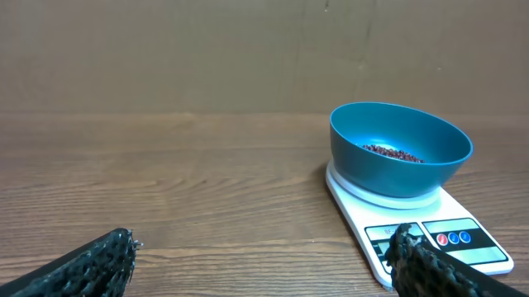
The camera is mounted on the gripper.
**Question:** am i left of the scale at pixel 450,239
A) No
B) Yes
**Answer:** B)

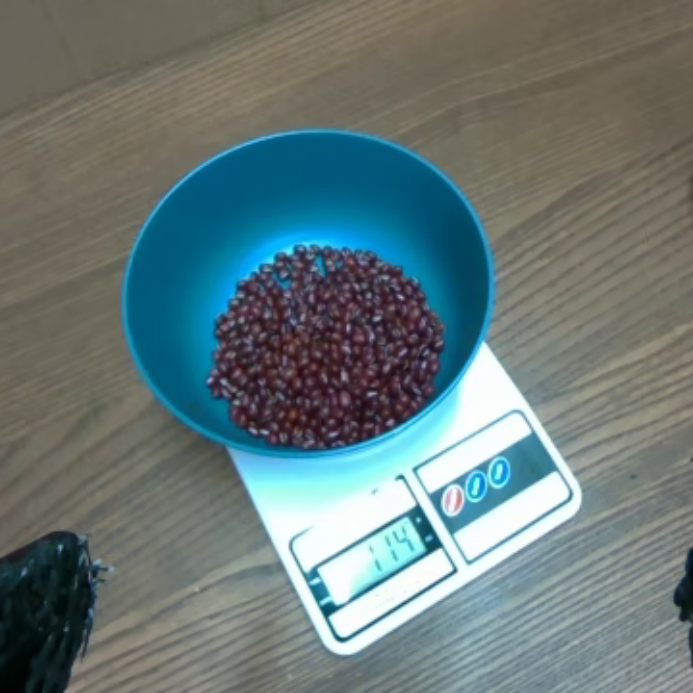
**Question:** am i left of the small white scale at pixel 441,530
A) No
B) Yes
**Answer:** B)

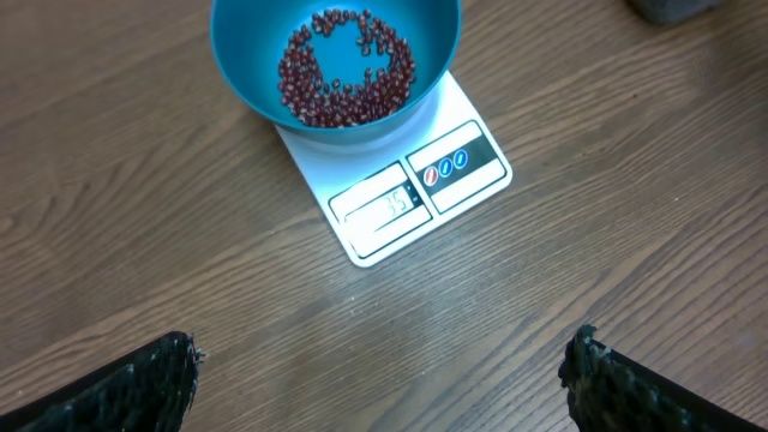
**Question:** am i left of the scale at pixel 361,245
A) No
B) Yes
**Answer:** A)

